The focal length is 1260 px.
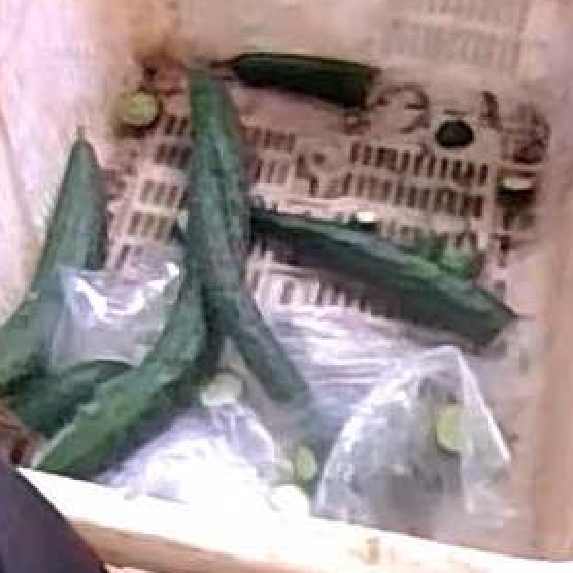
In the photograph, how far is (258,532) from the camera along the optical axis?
20.11 inches

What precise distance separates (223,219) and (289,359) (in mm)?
117

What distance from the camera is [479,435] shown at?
0.880 m

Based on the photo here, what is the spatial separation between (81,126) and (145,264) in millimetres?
143

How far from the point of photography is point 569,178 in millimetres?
1048

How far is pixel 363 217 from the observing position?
1.028 metres

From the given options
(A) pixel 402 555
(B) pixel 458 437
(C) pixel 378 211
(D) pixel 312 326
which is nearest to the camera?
(A) pixel 402 555

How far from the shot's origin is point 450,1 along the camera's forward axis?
3.567ft

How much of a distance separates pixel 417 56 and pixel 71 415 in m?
0.466

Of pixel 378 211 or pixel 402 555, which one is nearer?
pixel 402 555

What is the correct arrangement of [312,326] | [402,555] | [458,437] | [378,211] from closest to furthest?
[402,555] → [458,437] → [312,326] → [378,211]

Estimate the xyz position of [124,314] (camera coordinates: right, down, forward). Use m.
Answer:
(-0.121, 0.021, 0.944)

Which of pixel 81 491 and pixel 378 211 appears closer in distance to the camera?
pixel 81 491

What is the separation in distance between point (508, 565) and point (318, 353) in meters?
0.439

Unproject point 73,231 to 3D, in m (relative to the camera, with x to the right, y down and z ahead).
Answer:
(-0.168, -0.043, 0.990)

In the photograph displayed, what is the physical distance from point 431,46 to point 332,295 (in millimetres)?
275

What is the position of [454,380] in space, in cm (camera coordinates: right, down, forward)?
(11.6, 6.4, 90.7)

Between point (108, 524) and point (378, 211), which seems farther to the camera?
point (378, 211)

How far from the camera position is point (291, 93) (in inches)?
44.54

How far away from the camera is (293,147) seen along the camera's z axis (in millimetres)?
1098

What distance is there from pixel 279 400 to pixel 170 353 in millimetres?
90

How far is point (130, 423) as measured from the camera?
35.36 inches

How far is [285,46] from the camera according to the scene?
1.152 meters
